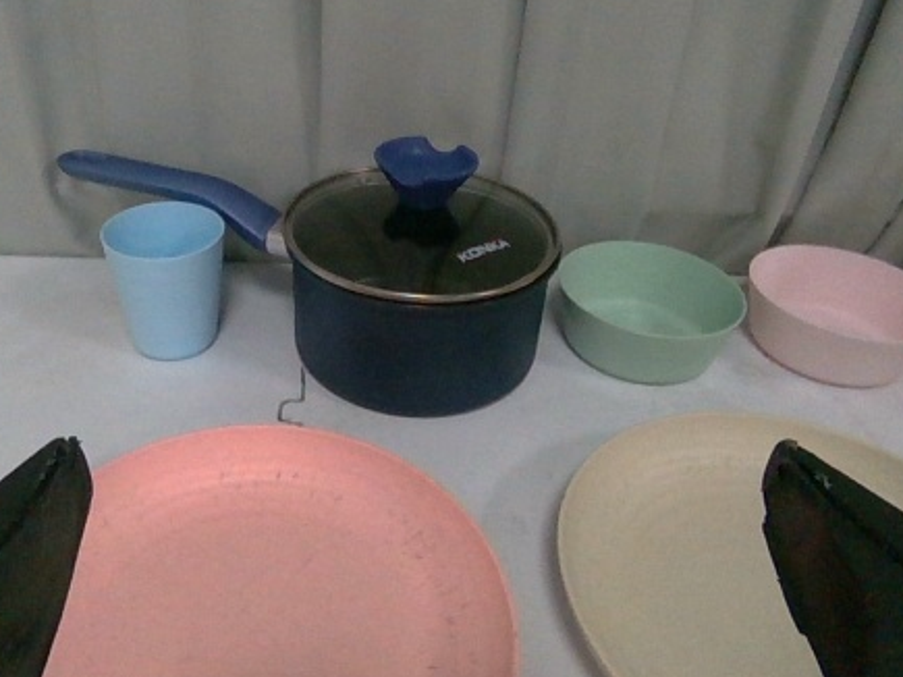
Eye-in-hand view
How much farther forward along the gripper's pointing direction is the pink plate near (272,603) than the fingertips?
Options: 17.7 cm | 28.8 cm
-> 17.7 cm
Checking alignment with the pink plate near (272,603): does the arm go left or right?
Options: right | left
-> left
